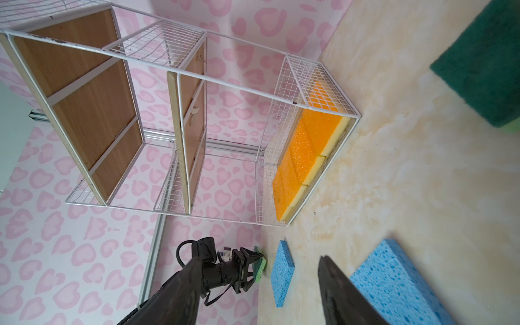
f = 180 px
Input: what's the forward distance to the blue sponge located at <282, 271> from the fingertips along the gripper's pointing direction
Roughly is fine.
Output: 21 centimeters.
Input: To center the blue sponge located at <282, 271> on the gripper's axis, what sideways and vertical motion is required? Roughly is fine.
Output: Right: 6 centimeters, down: 31 centimeters.
